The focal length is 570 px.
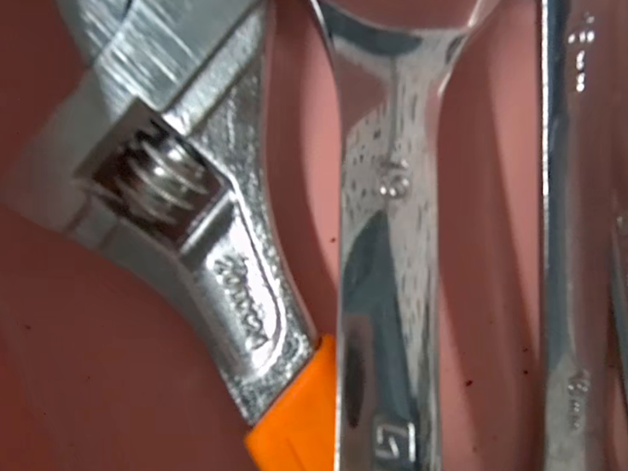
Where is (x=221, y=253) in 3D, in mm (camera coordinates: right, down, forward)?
(-15, 3, 103)

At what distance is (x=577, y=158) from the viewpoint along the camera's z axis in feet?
0.345

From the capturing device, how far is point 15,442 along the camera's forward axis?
0.111 meters

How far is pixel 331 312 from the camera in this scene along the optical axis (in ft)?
0.370

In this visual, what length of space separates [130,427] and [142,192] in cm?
4.6

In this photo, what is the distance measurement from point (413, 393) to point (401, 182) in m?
0.028

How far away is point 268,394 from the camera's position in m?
0.104

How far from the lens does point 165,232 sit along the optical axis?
0.103 meters

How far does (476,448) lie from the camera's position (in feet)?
0.389

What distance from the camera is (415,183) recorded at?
84mm

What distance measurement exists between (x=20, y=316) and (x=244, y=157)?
0.052m

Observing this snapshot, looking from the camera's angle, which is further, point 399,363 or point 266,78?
point 266,78

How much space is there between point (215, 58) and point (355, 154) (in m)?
0.028

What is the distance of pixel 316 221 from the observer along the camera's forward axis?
111 mm

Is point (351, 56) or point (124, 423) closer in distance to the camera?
point (351, 56)

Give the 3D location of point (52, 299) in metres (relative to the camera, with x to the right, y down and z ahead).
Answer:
(-0.048, 0.012, 0.114)

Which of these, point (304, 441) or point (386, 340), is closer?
point (386, 340)

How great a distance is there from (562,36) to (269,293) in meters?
0.068

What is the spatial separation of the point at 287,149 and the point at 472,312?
4.8 centimetres

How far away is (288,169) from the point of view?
0.362 feet

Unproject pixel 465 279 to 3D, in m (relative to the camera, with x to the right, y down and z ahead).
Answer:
(0.031, 0.009, 0.113)
